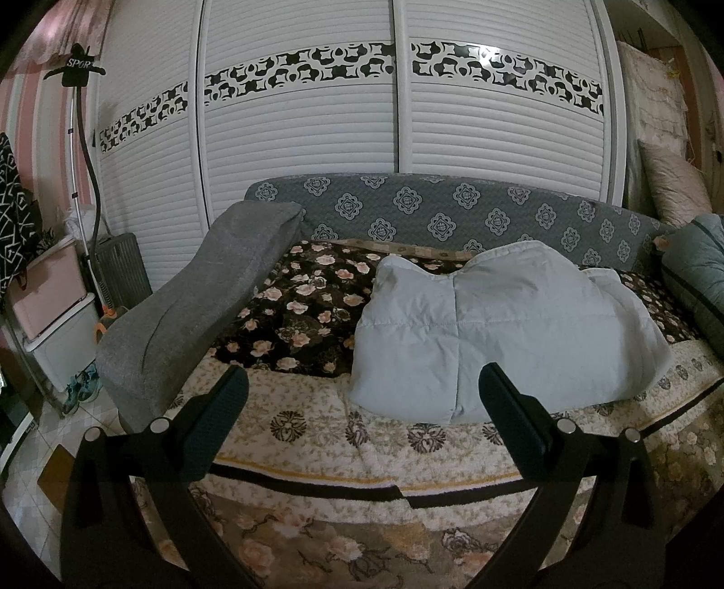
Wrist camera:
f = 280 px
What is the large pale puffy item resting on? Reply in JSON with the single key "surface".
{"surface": "floral and patterned fabric covers"}

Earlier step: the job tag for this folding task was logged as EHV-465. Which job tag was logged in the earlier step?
The job tag logged was EHV-465.

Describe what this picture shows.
Two black gripper jaws face a bed-like seat with patterned covers and a pale padded item lying on it, in front of large white sliding doors with a black decorative band.

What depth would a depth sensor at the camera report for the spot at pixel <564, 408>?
Approximately 26.9 centimeters.

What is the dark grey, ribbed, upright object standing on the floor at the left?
It looks like a hard-shell suitcase.

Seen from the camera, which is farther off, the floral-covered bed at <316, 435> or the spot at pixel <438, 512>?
The floral-covered bed at <316, 435>.

